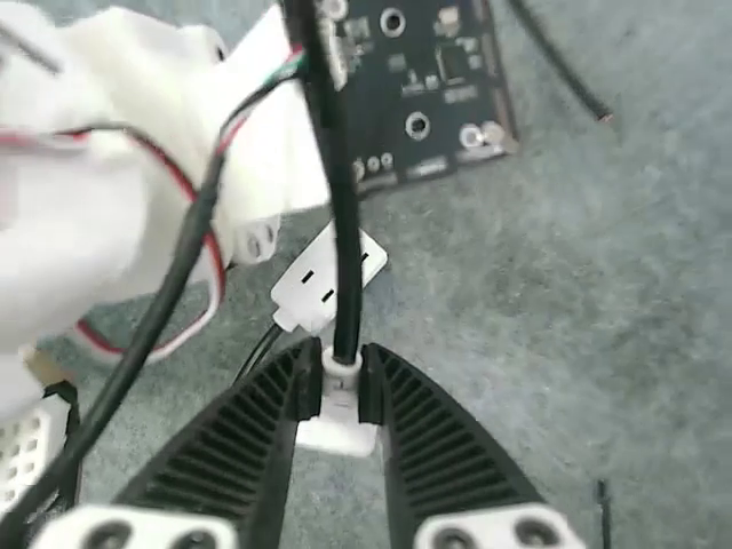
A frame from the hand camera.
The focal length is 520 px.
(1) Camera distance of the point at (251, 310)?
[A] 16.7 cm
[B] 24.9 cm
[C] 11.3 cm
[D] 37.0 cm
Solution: B
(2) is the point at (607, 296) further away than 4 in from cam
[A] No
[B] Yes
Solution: B
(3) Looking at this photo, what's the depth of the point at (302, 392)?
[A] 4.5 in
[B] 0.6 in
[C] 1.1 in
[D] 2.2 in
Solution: A
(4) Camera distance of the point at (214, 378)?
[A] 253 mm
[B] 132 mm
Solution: A
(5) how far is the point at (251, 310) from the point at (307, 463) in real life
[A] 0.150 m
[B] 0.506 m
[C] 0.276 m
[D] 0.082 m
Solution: D
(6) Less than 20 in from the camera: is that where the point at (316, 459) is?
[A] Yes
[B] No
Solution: A
